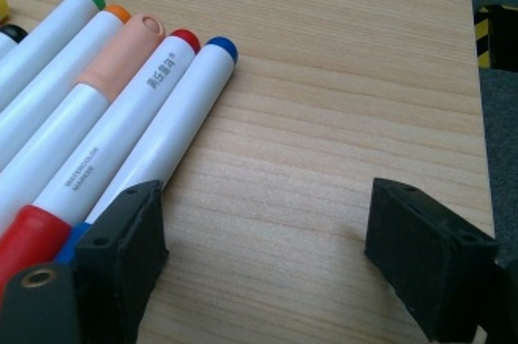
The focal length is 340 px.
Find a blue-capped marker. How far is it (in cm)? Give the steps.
Pixel: (171, 131)
Edge pixels: (136, 145), (174, 171)
Span in pixels = sqrt((174 - 136)^2 + (171 - 145)^2) = 46 px
True span: about 1.5 cm
Depth = focal length * true span / span in pixels = 340 * 1.5 / 46 = 11.1 cm
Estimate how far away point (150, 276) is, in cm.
7.9
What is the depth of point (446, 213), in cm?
7.3
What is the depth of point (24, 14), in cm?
16.6
